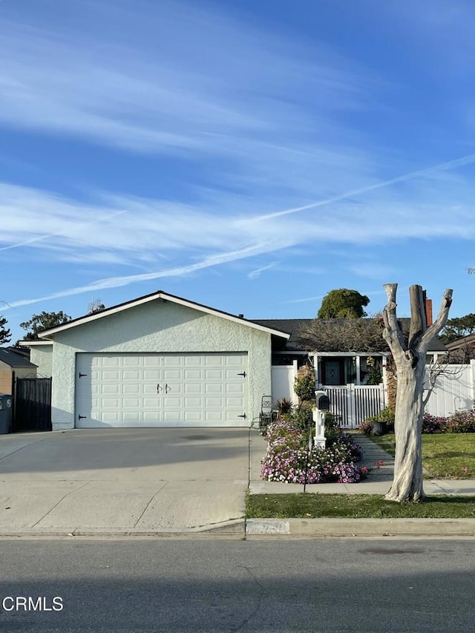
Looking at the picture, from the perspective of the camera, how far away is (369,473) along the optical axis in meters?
11.1

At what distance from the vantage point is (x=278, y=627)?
4.59 m

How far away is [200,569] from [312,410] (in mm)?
6883

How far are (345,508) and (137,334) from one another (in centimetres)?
1149

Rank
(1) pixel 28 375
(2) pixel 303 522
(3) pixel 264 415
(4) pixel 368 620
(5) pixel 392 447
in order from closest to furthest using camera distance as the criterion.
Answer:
1. (4) pixel 368 620
2. (2) pixel 303 522
3. (5) pixel 392 447
4. (3) pixel 264 415
5. (1) pixel 28 375

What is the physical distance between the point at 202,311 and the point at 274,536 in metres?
11.4

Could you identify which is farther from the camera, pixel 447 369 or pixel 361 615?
pixel 447 369

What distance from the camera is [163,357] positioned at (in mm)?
18656

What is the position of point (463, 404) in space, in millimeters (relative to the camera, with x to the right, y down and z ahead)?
(6656, 2579, 17844)

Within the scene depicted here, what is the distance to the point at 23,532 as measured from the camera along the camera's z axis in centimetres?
793

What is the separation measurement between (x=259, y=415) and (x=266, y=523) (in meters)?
10.3

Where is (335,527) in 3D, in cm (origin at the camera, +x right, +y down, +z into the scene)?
(126, 269, 774)

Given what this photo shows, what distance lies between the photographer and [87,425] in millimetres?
18359

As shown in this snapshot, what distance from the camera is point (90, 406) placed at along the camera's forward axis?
60.4 ft

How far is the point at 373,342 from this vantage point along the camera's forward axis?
892 inches

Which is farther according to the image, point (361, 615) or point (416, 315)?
point (416, 315)

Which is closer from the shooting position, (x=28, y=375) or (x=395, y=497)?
(x=395, y=497)

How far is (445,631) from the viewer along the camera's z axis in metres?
4.50

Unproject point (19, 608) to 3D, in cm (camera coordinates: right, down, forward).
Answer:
(-180, 241, 500)

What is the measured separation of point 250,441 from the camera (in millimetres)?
15531

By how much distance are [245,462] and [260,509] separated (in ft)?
13.4

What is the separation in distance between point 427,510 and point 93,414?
40.6 feet

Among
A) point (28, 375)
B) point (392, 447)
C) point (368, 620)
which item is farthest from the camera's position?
point (28, 375)
